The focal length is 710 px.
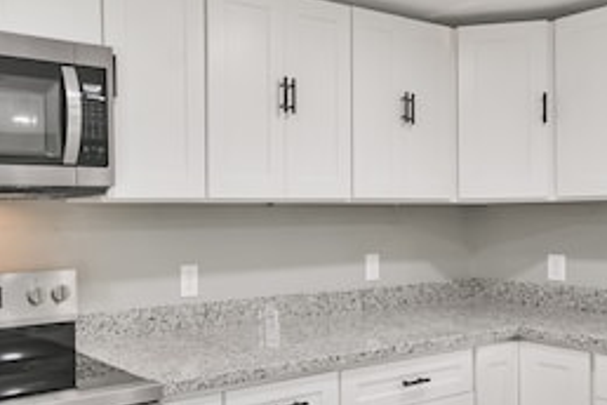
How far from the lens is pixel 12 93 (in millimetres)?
1836

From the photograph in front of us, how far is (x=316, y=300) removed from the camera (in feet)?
10.1

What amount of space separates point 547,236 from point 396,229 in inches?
27.3

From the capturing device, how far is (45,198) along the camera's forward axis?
6.88 feet

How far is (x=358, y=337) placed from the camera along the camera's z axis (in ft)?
8.49

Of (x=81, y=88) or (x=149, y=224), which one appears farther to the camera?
(x=149, y=224)

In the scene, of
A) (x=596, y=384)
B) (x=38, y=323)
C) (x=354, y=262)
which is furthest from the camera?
(x=354, y=262)

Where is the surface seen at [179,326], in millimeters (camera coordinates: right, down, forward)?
(-472, 465, 2606)

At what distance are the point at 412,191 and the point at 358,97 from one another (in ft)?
1.57

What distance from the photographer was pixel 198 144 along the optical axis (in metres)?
2.32

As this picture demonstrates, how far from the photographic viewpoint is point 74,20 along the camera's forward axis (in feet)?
6.61

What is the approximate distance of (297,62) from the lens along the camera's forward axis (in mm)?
2642

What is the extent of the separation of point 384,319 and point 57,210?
4.95 ft

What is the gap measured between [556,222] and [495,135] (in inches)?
22.9

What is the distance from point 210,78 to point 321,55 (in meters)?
0.54

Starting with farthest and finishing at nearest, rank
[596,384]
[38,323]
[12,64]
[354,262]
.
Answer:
[354,262], [596,384], [38,323], [12,64]

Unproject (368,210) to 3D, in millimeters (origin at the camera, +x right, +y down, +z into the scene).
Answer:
(275, 40, 3351)

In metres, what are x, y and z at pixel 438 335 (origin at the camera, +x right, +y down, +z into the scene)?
(0.47, 0.48, 2.68)

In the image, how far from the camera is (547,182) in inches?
126

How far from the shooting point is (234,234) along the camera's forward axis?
282cm

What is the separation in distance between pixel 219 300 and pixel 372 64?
1122 mm

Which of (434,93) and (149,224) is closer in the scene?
(149,224)

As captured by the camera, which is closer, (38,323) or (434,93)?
(38,323)
